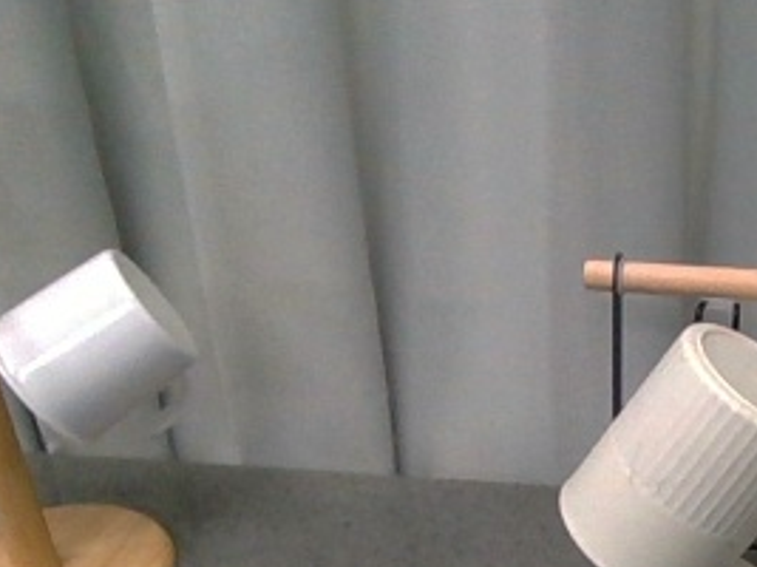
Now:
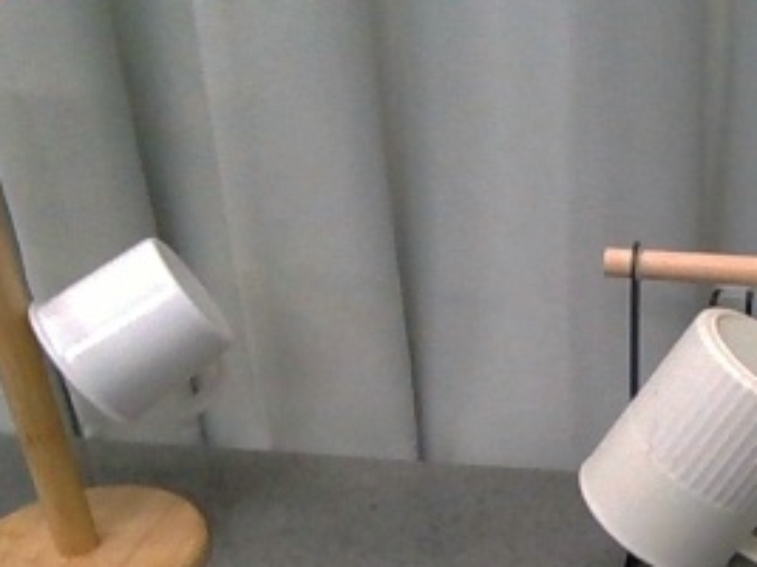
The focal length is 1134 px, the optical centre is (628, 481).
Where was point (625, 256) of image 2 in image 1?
[606, 269]
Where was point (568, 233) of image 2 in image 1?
[548, 241]
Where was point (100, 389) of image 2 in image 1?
[54, 409]
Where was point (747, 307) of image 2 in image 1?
[734, 321]
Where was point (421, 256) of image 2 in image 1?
[394, 264]
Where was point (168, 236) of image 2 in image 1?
[130, 245]
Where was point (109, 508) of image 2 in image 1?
[71, 529]
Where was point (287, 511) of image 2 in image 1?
[258, 530]
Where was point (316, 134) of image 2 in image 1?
[283, 139]
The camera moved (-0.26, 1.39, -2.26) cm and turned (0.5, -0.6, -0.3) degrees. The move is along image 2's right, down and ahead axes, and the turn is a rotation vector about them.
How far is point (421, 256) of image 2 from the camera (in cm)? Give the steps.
Same point in image 1: (394, 264)
Lens distortion: small
With the camera's turn undone = (394, 264) rotated by (-0.5, 0.6, 0.3) degrees = (408, 273)
Shift in y = 273 - 256 = 17 px
Pixels from centre = 273 - 481 = -208 px
Depth = (focal length * move down - pixels from centre * move ahead) / shift = (1134 * 1.39 - (-208) * (-2.26)) / 17 = (1576.26 - 470.08) / 17 = 1106.18 / 17 = 65.1 cm
